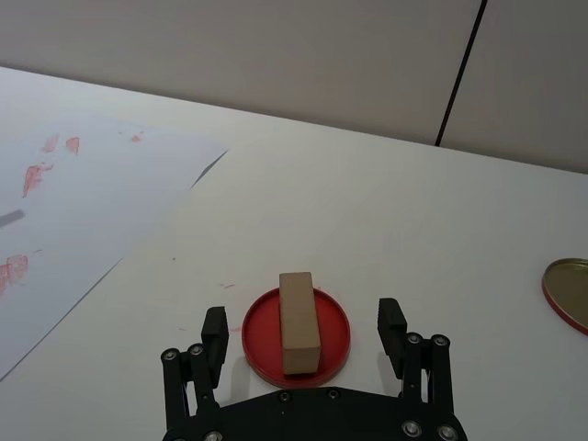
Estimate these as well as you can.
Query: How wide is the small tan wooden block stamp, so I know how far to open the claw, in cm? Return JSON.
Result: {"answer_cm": 1.9}
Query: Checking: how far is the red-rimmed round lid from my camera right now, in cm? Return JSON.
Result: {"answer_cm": 23.8}
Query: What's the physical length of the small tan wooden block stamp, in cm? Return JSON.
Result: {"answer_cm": 5.6}
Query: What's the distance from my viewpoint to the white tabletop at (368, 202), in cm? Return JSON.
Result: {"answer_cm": 31.4}
